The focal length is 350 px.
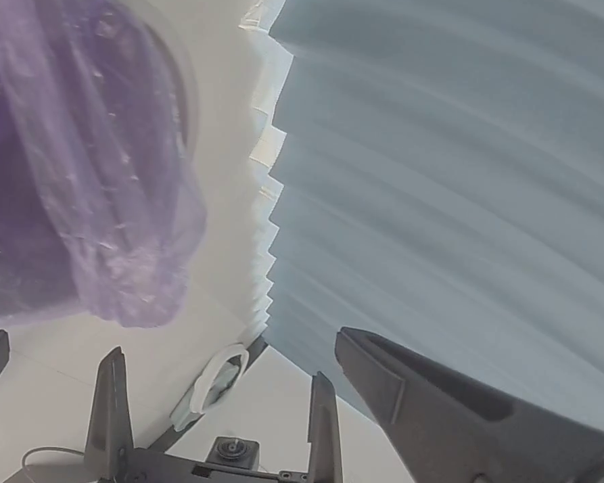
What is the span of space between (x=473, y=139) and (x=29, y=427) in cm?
118.9

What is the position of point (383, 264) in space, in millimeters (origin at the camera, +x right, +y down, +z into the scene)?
(218, 64, 993)

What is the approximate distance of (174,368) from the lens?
51.16 inches

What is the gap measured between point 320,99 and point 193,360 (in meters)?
1.178

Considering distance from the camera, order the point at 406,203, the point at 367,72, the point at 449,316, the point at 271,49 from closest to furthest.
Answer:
1. the point at 367,72
2. the point at 271,49
3. the point at 406,203
4. the point at 449,316

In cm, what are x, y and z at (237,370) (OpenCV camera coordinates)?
(-31.9, 71.2, 192.2)

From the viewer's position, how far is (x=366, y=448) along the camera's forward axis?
1.969 metres

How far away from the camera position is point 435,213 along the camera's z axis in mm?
756

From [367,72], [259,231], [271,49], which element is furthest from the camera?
[259,231]

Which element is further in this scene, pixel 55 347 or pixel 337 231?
pixel 337 231

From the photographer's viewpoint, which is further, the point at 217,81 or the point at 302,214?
the point at 302,214

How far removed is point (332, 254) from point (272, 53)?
61.1 centimetres

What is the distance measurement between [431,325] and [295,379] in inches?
49.70

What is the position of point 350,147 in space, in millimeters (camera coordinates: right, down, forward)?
(103, -184, 720)

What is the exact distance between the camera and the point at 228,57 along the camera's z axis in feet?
1.884

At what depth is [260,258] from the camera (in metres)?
1.334

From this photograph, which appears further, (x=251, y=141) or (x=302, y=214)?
(x=302, y=214)

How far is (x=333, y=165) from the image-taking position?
0.822m

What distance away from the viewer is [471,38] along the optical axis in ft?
1.609

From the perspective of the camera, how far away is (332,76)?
68.4 cm

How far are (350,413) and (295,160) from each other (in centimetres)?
167.7

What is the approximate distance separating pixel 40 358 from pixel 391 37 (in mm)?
888

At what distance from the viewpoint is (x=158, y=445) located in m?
1.822
